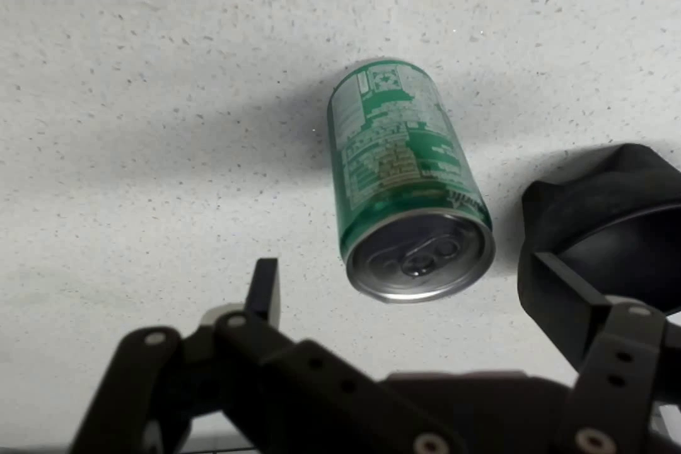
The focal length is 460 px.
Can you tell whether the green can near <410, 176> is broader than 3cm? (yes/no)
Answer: yes
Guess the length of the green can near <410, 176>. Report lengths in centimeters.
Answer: Best guess, 10.9cm.
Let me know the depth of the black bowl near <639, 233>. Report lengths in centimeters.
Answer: The depth is 27.2cm.
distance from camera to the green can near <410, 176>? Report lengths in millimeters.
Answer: Around 159mm.
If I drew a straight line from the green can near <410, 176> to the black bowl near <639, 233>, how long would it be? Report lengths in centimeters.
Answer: 19.5cm or so.
